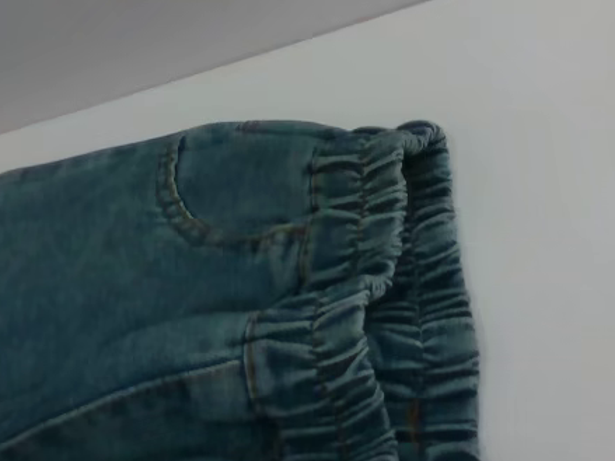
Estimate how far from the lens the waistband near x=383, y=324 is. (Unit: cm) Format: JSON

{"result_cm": 29.8}

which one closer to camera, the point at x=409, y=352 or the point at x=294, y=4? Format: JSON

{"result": "point at x=409, y=352"}

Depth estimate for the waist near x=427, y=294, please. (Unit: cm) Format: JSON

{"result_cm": 30.6}

